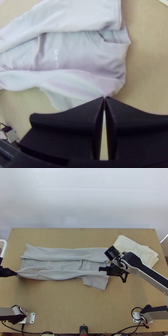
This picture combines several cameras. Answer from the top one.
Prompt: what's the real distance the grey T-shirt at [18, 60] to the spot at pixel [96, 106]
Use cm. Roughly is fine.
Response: 33

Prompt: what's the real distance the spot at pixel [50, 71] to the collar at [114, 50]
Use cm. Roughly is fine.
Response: 14

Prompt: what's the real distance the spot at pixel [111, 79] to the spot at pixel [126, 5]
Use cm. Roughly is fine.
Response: 16

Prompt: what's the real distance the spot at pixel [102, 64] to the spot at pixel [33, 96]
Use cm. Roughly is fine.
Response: 23

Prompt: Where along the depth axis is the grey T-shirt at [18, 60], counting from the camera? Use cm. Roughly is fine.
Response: 29

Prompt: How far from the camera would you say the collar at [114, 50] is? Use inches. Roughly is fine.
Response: 7

